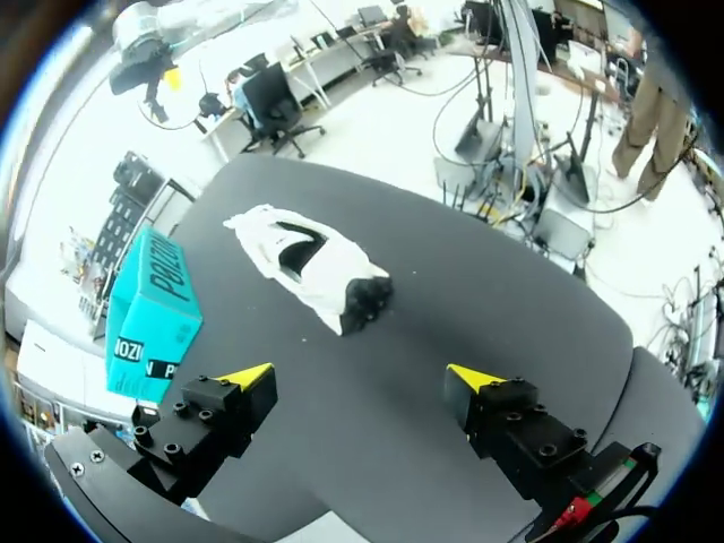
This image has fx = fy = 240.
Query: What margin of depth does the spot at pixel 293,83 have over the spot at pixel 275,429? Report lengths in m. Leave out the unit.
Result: 2.082
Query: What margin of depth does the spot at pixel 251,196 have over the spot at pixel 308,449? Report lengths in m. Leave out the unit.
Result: 0.301
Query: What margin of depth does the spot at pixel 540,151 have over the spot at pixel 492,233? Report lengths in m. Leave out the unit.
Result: 0.465
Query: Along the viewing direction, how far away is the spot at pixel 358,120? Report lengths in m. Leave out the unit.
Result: 2.013
